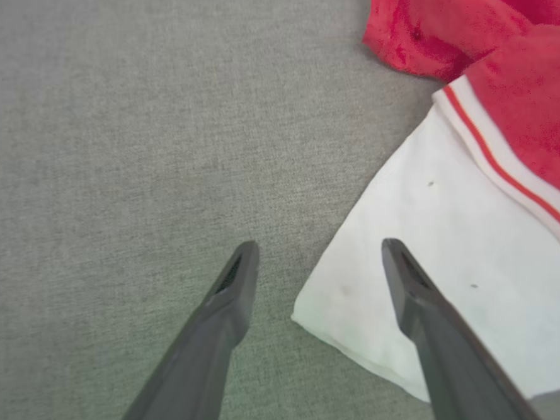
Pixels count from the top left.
The z-distance from the camera to point 431,243 is 0.136 meters.
The camera is separated from point 113,27 by 0.197 meters.
The depth of point 499,9 is 0.129 meters.
Comparing point 288,127 with point 419,206, the nearer to the camera is point 419,206.
The distance from point 447,237 to point 431,243 is 0.008 meters.
